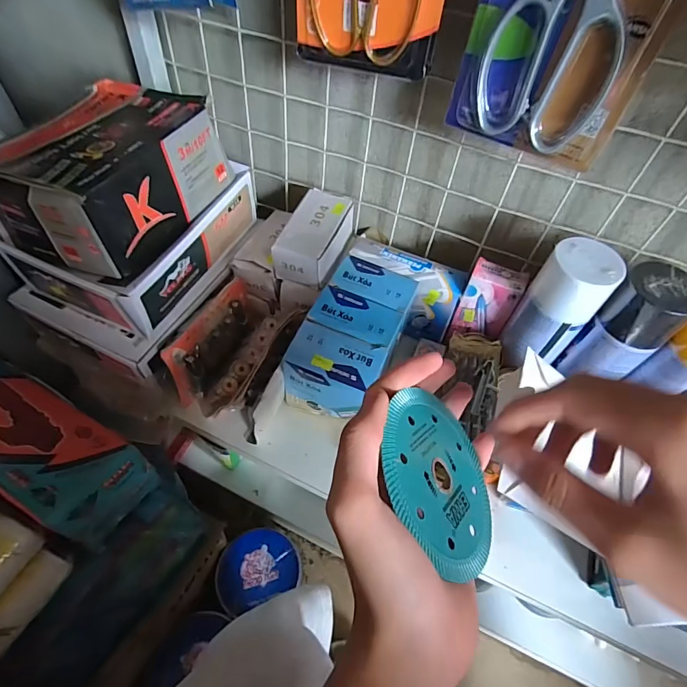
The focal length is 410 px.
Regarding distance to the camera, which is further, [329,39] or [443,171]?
[443,171]

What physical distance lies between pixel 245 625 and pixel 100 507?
214mm

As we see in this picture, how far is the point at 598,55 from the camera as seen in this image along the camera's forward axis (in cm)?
28.7

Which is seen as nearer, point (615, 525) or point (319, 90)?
point (615, 525)

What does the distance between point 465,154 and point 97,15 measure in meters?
0.51

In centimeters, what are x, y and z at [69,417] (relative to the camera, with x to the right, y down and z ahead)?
(-29.1, 7.9, 43.9)

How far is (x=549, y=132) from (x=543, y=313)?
162 millimetres

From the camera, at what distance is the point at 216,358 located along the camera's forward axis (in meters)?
0.46

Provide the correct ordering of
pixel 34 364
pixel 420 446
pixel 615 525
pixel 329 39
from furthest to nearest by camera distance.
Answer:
pixel 34 364 → pixel 329 39 → pixel 420 446 → pixel 615 525

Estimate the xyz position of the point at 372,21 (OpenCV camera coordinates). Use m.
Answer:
(0.023, -0.257, 0.329)

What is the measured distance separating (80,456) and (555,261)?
494 millimetres

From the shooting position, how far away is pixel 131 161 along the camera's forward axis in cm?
35.5

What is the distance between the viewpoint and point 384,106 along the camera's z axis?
44.9 centimetres

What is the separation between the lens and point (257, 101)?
498 millimetres

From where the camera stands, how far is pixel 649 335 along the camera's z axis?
372mm

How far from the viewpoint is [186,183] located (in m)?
0.42

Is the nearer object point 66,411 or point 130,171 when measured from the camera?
point 130,171

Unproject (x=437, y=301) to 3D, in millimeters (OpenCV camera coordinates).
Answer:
(112, -50, 491)

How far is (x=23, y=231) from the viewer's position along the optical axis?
387 millimetres

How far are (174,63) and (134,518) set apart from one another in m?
0.53

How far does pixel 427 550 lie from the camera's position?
7.57 inches

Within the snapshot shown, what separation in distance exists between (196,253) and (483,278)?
0.31m

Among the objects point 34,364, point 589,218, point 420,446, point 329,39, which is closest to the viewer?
point 420,446
